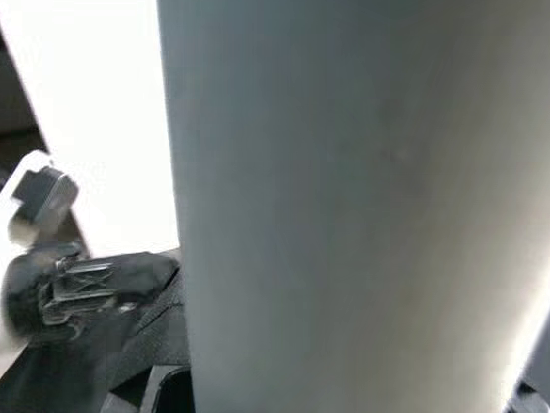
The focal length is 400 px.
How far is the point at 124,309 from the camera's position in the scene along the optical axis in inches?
7.71

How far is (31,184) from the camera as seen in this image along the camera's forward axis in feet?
0.75

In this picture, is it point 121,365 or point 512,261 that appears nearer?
point 512,261

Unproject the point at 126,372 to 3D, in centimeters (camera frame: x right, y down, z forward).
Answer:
(-2.4, 2.7, 6.5)

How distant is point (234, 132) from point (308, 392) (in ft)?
0.12

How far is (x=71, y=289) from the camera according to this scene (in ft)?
0.64

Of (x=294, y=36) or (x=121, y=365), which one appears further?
(x=121, y=365)

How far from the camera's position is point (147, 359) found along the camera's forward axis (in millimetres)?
66

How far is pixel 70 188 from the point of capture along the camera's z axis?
24.1 centimetres

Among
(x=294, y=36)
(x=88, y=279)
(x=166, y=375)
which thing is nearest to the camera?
(x=294, y=36)

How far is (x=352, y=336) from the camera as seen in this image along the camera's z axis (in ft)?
0.17

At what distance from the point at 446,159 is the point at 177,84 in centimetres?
3.2

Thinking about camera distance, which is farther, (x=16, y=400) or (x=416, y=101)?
(x=16, y=400)

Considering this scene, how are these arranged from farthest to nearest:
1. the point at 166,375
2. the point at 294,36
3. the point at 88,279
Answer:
the point at 88,279
the point at 166,375
the point at 294,36

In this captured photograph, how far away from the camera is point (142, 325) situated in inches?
3.06

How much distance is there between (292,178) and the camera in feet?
0.15

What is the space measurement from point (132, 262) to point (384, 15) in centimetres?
18.2

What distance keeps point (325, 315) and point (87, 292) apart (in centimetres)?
17.8

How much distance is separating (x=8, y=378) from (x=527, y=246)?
309mm

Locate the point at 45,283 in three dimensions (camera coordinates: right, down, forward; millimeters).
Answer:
(-114, 38, 195)

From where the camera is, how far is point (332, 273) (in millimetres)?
47

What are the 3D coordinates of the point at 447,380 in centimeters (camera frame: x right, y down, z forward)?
(2.3, 2.4, 5.4)
